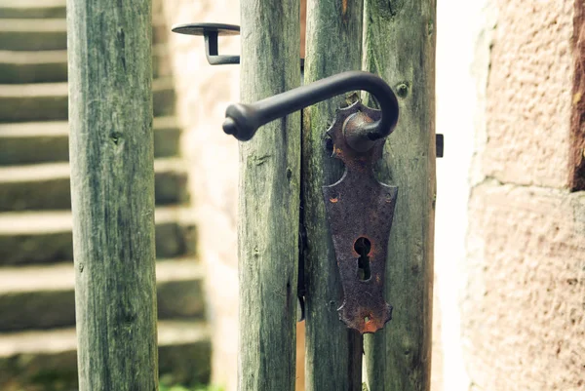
I'd like the distance from the camera to the keyhole. No need to be exact. -> 84cm.
Is distance camera to pixel column 573, row 159 smaller than 130cm? (yes/no) -> Yes.
Depth of pixel column 133, row 192 from the viewer? No need to be exact. -> 82cm.
Find the distance between the keyhole at column 364, row 257 and pixel column 573, row 159. No need to be exact. -> 21cm.
How far off is pixel column 87, row 80 from whoever took this picture? No need to be exact. -> 80cm.
